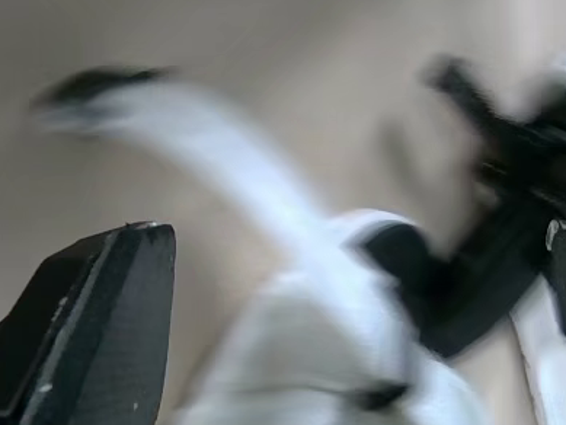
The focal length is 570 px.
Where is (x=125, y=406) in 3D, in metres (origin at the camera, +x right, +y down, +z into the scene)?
(-0.020, 0.025, 0.074)

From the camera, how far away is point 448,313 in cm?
19.6

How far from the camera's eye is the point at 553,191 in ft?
0.64

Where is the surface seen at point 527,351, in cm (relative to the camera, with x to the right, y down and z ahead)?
(12.0, 6.8, 27.6)

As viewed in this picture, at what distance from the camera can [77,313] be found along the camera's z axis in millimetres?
67

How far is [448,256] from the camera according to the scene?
0.21m

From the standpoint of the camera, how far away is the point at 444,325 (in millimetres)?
195

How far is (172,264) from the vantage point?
103 millimetres

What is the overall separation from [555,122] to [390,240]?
0.08 metres

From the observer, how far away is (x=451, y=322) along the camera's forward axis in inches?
7.68

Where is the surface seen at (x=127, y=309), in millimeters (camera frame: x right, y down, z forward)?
(-20, 13, 76)

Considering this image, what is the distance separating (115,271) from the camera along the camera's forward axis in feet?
0.25

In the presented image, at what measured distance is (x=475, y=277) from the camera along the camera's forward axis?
0.20 m
